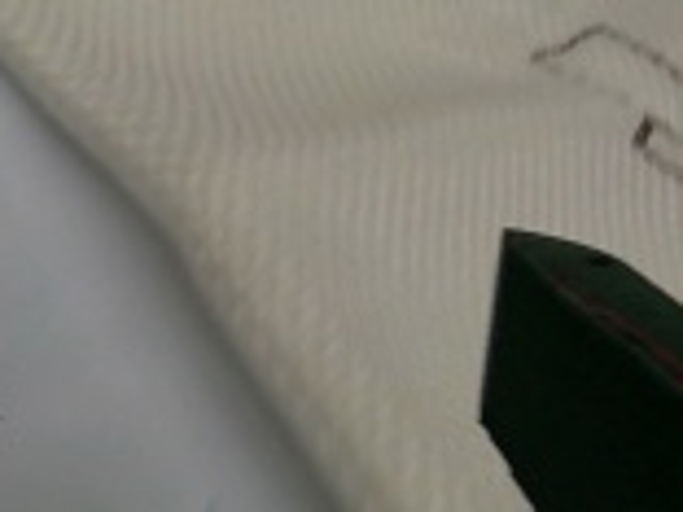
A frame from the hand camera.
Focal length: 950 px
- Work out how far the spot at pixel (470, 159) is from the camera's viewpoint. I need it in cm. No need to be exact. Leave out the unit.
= 22
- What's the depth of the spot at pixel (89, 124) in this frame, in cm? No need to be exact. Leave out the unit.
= 18
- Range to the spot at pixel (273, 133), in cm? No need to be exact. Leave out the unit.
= 19
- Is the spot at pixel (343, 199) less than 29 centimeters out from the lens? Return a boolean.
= true
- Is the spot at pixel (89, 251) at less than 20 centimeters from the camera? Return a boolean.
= true
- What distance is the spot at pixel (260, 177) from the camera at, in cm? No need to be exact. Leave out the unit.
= 18
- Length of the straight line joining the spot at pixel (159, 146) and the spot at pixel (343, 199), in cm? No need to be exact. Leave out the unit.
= 4
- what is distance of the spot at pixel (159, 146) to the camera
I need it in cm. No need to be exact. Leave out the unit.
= 18
